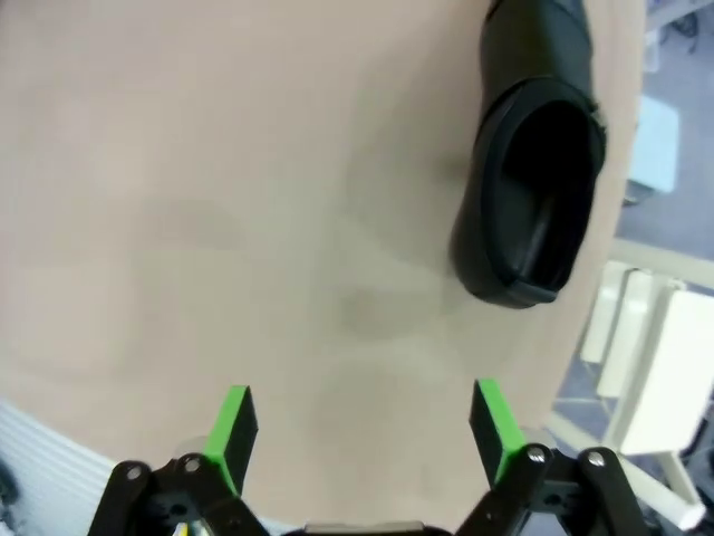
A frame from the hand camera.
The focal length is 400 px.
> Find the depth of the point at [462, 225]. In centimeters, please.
23.0 centimeters.
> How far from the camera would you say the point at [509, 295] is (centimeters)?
19.7 centimeters.
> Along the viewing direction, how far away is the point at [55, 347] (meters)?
0.317 meters.
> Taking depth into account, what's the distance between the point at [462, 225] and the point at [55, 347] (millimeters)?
383 millimeters.
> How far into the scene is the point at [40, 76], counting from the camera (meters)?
0.262 meters.
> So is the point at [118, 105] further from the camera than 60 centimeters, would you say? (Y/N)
N.
